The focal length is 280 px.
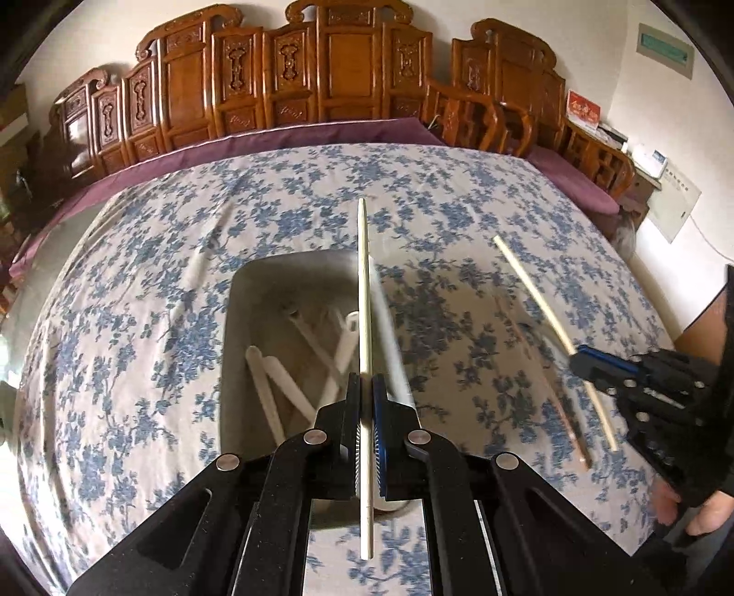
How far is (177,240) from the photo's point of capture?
0.325 metres

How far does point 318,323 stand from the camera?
25.5cm

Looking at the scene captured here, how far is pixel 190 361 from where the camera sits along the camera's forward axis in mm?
225

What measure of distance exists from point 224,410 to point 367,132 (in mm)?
1007

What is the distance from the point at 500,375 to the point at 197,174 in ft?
2.011

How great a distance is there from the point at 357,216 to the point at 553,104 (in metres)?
1.503

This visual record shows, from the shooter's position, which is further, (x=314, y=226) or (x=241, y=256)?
(x=314, y=226)

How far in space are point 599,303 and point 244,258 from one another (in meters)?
0.476

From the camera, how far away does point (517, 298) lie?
29.2 centimetres

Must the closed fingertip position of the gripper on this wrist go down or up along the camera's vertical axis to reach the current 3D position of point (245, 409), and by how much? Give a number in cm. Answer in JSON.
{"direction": "down", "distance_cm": 4.0}

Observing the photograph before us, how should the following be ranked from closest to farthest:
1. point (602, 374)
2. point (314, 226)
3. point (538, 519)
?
1. point (538, 519)
2. point (602, 374)
3. point (314, 226)

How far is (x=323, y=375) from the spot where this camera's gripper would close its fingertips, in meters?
0.104

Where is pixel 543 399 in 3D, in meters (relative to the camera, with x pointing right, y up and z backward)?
(0.168, -0.083, -0.220)

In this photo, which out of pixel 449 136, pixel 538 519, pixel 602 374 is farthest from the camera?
pixel 449 136

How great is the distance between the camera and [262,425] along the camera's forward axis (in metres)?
0.196

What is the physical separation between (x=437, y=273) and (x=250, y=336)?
206 millimetres

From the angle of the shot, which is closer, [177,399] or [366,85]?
[177,399]

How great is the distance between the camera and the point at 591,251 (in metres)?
0.370

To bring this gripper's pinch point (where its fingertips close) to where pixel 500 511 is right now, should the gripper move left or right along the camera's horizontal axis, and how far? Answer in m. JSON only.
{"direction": "right", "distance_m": 0.033}

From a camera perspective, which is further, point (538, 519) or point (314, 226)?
point (314, 226)

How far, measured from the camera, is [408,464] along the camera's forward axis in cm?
6.9

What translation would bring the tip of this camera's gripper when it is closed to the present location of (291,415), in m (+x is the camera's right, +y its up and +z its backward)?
(-0.058, -0.045, -0.072)

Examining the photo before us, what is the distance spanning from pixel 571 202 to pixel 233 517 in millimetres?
720

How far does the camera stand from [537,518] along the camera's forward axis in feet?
0.146

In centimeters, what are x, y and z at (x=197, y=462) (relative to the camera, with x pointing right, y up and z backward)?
(-13.6, -12.1, -17.3)

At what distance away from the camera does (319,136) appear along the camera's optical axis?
0.828 metres

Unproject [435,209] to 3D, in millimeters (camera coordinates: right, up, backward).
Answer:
(100, 150, -384)
